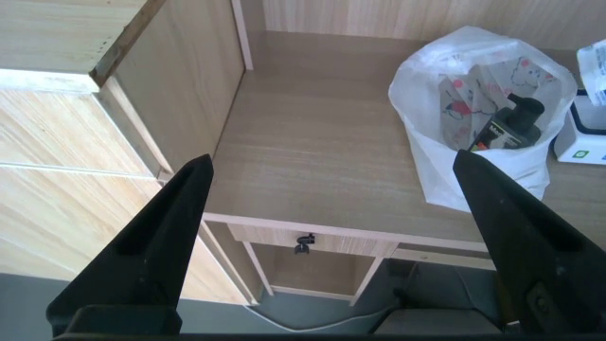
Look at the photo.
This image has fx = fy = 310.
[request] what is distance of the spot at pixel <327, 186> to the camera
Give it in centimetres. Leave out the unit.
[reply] 48.3
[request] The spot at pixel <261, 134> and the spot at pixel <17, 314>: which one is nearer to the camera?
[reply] spot at pixel <261, 134>
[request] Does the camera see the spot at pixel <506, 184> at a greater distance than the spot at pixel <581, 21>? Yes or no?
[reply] no
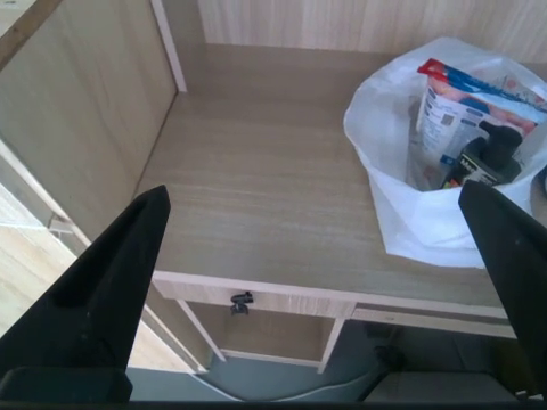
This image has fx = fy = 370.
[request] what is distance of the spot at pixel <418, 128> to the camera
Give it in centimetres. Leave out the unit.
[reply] 54.3
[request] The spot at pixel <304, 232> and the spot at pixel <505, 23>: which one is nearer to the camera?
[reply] spot at pixel <304, 232>
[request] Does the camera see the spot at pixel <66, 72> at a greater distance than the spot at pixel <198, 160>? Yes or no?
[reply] no
